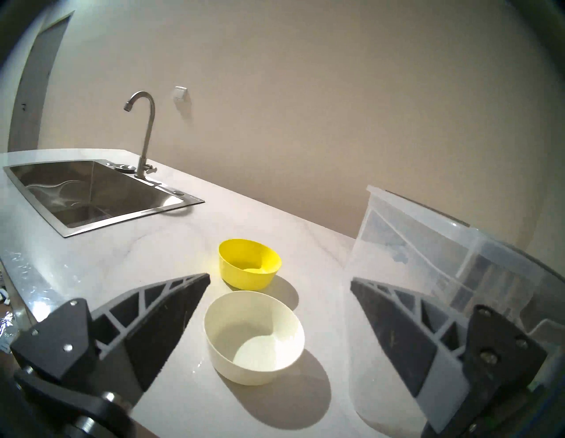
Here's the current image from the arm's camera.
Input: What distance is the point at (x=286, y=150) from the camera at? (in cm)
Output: 113.7 centimeters
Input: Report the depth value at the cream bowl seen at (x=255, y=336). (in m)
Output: 0.273 meters
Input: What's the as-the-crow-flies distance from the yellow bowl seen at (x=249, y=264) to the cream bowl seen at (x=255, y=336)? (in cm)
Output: 17.8 centimeters
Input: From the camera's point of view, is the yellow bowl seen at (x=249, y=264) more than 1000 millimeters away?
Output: no
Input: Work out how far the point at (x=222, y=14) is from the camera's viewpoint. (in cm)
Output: 102.3 centimeters
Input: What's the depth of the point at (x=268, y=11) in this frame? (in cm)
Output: 97.7 centimeters
